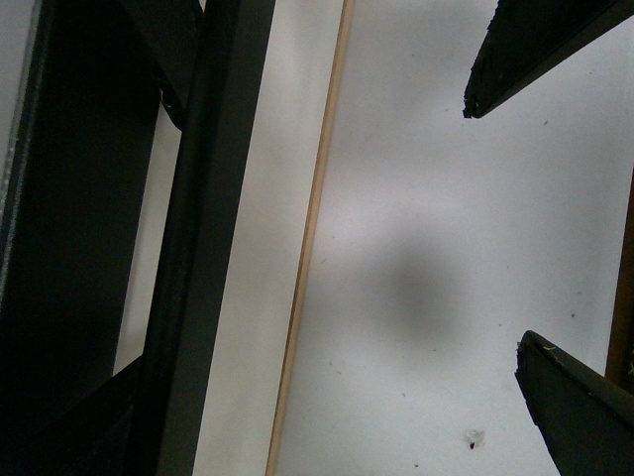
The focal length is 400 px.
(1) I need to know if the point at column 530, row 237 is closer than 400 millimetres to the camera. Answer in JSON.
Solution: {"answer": true}
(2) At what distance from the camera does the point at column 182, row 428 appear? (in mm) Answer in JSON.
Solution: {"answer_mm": 74}
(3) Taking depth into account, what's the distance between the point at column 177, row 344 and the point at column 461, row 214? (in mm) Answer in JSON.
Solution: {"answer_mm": 180}
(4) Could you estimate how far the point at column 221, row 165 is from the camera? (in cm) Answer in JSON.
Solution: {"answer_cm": 6.7}
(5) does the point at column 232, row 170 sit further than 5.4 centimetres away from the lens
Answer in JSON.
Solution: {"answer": true}
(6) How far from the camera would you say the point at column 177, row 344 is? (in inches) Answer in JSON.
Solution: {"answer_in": 2.5}
